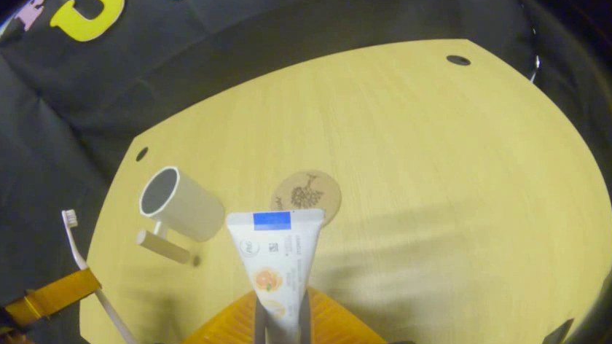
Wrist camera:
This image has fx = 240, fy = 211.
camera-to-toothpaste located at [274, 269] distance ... 9.8 centimetres.
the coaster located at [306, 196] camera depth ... 30.7 centimetres.
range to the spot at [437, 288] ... 18.5 centimetres.
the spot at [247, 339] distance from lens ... 7.3 centimetres.
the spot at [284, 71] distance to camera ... 57.8 centimetres.
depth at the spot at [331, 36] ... 49.9 centimetres.
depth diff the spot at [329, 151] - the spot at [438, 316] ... 18.8 centimetres.
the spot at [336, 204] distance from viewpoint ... 28.6 centimetres.
